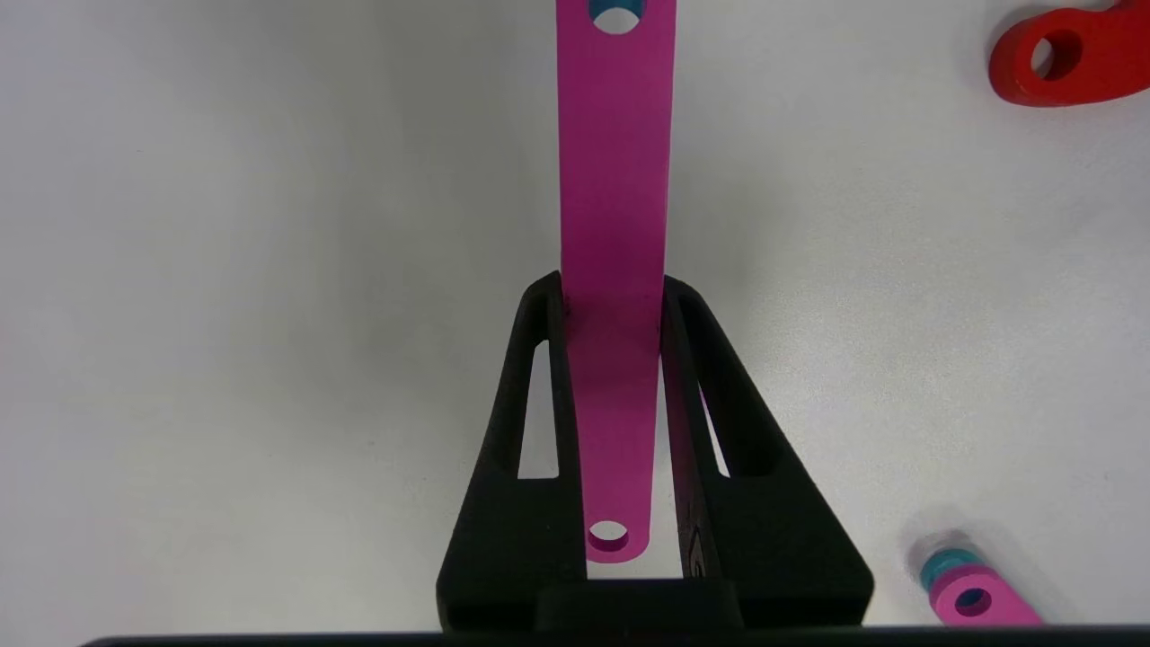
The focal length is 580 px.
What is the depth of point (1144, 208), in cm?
13.7
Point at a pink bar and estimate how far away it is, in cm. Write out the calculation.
Position in the image: (615, 181)
Edge pixels: (561, 282), (663, 282)
Size in the image = 663 - 561 = 102 px
Physical size: about 2.0 cm
Distance from the camera = focal length * physical size / size in the image = 580 * 2.0 / 102 = 11.4 cm
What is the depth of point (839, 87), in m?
0.133
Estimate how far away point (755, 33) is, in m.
0.131
